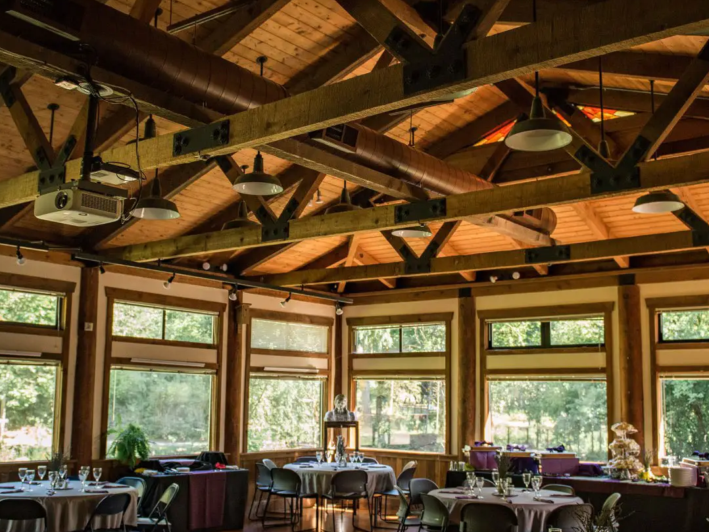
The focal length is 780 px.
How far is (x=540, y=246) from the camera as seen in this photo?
10.7 meters

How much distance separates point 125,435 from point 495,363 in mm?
6244

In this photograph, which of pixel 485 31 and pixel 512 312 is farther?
pixel 512 312

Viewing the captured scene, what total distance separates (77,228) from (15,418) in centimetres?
265

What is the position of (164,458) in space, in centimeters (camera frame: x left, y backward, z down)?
(287, -1157, 290)

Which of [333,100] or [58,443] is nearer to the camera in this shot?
[333,100]

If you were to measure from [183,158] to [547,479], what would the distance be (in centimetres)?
709

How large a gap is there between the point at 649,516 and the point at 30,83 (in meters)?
8.78

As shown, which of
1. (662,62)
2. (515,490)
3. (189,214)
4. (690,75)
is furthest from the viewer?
(189,214)

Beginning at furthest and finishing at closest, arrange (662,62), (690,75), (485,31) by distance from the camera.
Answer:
1. (662,62)
2. (690,75)
3. (485,31)

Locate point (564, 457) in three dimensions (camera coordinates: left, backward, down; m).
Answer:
(-2.98, -11.16, 2.72)

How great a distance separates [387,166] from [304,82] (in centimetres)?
203

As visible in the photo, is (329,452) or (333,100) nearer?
(333,100)

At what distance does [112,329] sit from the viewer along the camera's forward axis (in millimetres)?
11126

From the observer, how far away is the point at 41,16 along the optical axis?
13.9 ft

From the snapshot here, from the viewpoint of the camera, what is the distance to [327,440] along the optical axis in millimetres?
14614

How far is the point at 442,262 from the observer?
431 inches

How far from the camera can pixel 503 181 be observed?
405 inches

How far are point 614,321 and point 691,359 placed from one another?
1.23 meters

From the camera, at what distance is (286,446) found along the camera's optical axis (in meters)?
13.8

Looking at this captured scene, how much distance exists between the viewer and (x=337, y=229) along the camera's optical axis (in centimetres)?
864

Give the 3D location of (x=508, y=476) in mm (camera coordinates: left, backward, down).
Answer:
(-1716, -8759, 2360)

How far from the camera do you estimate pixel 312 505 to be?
44.0ft
